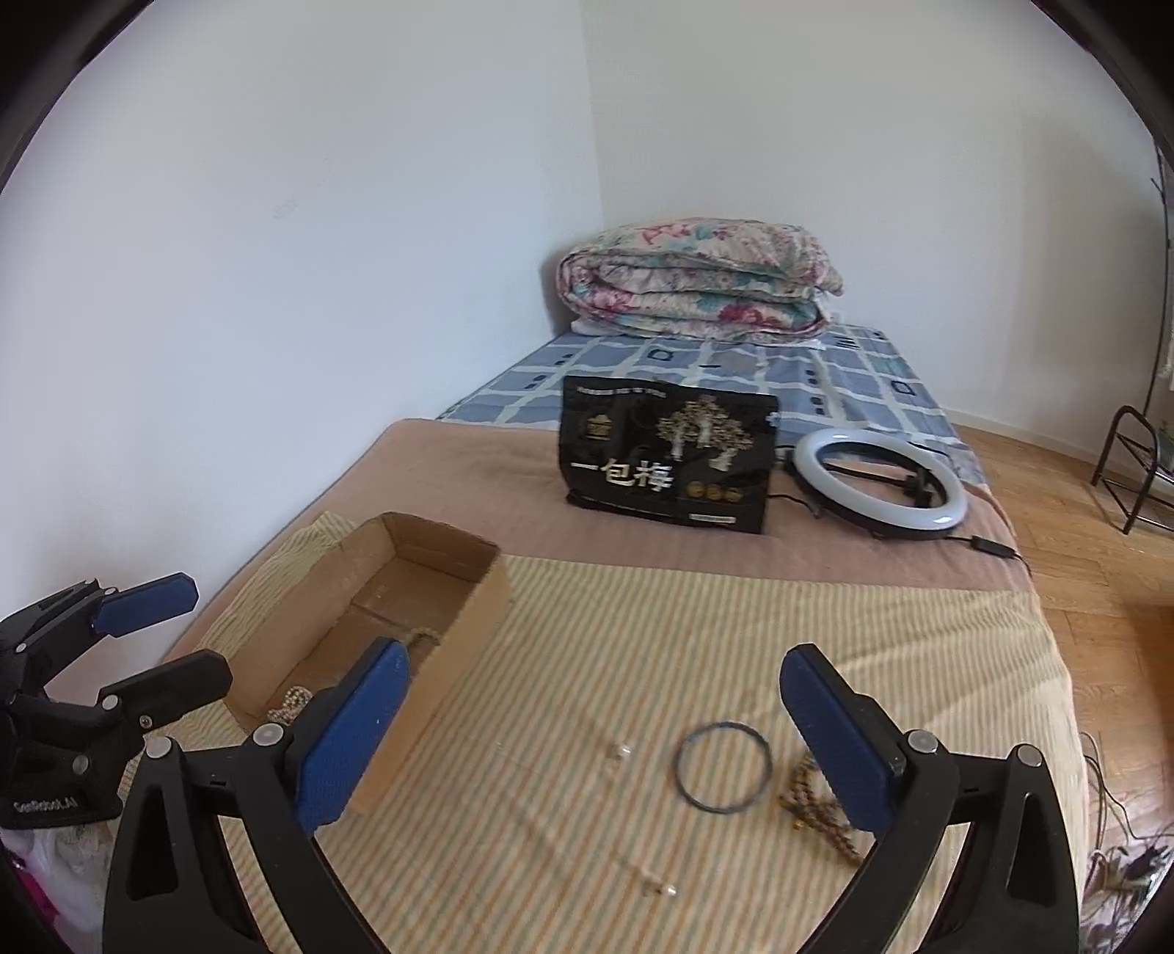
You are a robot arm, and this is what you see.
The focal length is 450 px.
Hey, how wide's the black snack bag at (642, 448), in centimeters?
14.6 centimeters
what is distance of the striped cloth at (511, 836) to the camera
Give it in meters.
0.239 meters
